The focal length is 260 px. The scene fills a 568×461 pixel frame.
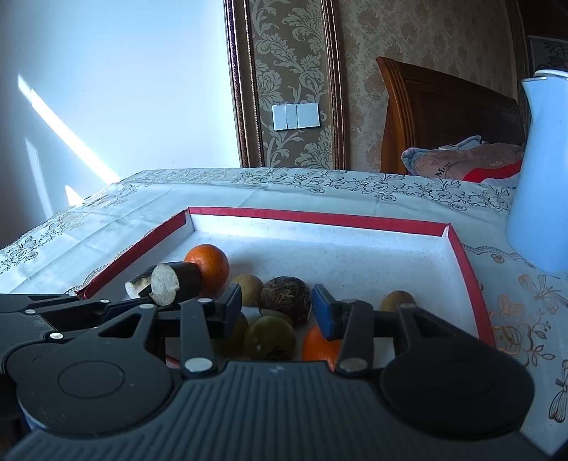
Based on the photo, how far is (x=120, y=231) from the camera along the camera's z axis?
37.2 centimetres

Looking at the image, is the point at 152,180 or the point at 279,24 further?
the point at 279,24

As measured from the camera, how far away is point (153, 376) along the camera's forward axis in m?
0.048

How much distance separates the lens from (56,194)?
0.752 meters

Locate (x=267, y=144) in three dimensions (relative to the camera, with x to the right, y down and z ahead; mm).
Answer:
(-28, -278, 892)

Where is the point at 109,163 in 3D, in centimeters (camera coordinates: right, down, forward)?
(-59.5, -21.9, 79.6)

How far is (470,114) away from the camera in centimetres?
113.1

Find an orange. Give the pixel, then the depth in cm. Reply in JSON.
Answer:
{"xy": [209, 266], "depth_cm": 21.8}

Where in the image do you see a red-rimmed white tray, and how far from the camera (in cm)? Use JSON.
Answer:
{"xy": [320, 216], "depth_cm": 28.5}

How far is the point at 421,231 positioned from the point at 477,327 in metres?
0.130

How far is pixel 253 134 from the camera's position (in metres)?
0.857

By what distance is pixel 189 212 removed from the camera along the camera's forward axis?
0.332 meters

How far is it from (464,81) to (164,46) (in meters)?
1.593

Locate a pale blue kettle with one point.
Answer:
[543, 177]

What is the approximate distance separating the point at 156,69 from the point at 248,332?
90.2 centimetres

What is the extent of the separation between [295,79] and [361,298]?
0.845 metres

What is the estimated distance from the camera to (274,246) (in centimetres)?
29.3

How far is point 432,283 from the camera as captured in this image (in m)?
0.208

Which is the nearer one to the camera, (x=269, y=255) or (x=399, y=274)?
(x=399, y=274)

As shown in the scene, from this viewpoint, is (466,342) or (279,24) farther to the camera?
(279,24)

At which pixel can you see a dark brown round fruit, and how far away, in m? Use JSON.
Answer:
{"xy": [286, 298], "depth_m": 0.187}
